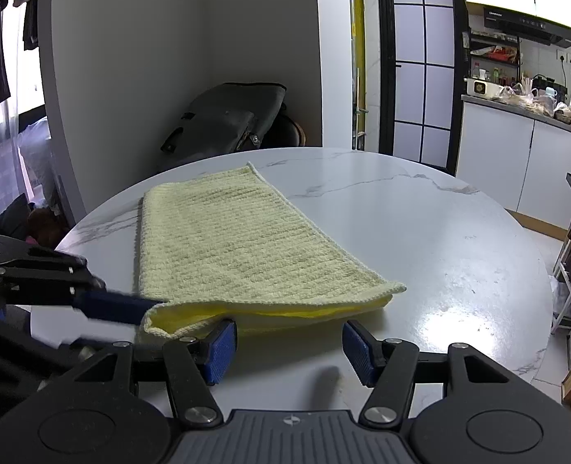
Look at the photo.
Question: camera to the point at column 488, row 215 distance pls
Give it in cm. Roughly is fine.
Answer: Approximately 31 centimeters.

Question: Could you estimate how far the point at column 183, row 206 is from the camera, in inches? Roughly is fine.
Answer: Approximately 14 inches.

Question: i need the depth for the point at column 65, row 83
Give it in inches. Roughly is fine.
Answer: Approximately 25 inches.

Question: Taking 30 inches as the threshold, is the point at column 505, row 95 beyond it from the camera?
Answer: Yes.

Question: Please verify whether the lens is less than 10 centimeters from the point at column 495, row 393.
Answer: Yes.

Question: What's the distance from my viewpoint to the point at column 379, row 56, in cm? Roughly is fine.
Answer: Approximately 215 centimeters.

